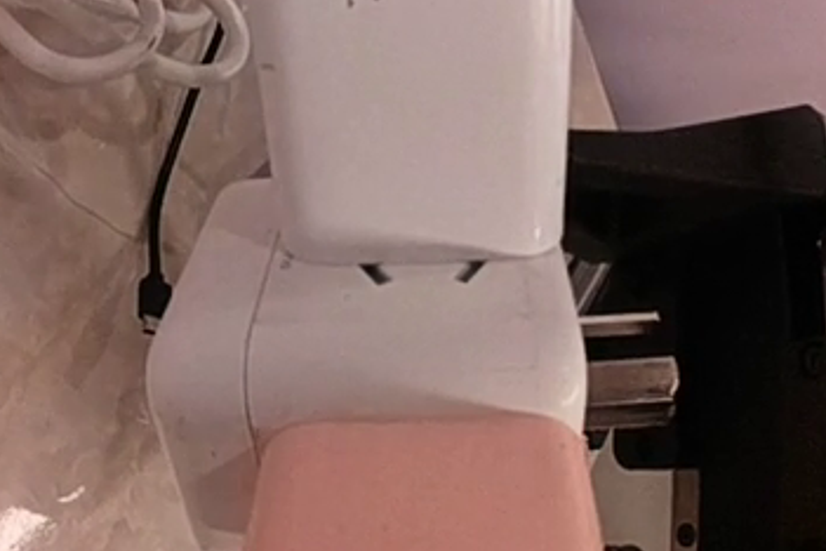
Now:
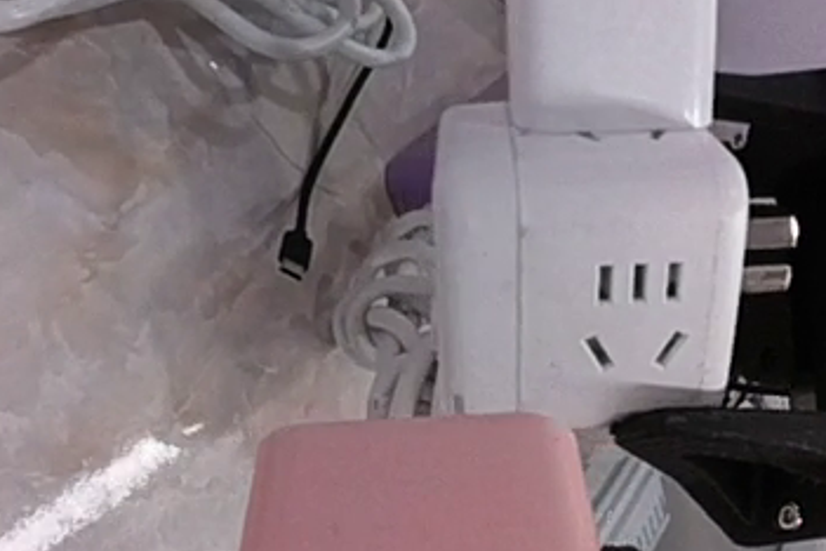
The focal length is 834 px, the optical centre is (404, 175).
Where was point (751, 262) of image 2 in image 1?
[605, 360]
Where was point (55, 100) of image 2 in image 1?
out of view
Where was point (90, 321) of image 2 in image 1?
out of view
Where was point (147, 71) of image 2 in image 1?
out of view
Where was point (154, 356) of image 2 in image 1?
out of view
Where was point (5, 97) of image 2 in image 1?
out of view
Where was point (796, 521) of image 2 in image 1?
out of view
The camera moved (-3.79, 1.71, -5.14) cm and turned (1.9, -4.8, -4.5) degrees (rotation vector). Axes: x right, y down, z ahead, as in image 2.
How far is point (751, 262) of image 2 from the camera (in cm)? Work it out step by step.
In image 1: (605, 360)
Lens distortion: too large to triangulate
Depth by eye ≈ 17.6 cm
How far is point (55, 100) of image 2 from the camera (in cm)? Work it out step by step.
In image 1: out of view, so can't triangulate
Depth by eye ≈ 23.6 cm
